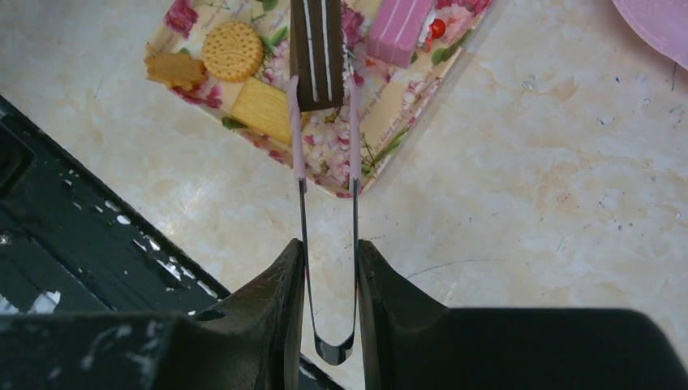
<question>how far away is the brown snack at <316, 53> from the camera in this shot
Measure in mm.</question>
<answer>Depth: 178 millimeters.</answer>
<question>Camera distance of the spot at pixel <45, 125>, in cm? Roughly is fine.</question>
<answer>I'd say 30 centimeters.</answer>
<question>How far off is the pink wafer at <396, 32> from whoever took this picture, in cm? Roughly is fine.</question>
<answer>Maybe 24 centimeters.</answer>
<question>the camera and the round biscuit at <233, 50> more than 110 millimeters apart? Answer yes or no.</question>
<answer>Yes.</answer>
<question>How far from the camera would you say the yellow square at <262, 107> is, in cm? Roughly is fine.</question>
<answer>About 27 centimeters from the camera.</answer>
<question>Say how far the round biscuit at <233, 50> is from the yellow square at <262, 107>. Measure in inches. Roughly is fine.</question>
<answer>About 2 inches, straight-line.</answer>
